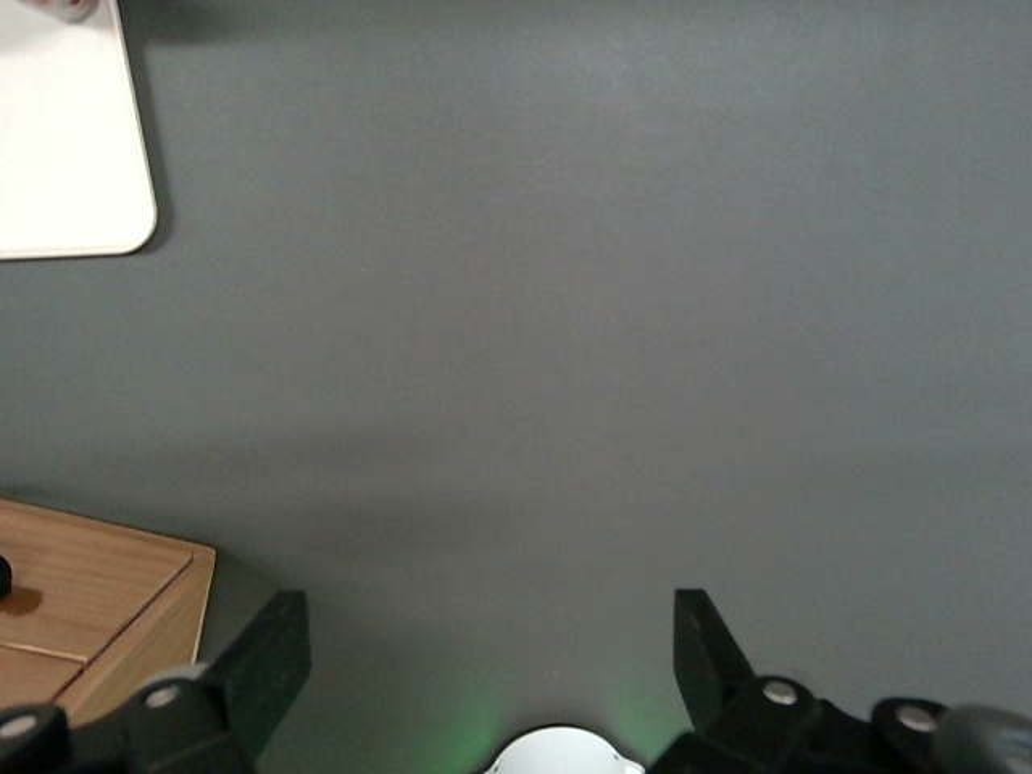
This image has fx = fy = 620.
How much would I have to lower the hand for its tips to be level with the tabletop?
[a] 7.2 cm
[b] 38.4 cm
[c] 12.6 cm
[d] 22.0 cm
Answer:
[b]
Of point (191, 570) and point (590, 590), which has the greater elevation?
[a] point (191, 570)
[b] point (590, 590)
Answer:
[a]
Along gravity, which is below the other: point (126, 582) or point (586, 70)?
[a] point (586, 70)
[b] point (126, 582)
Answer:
[a]
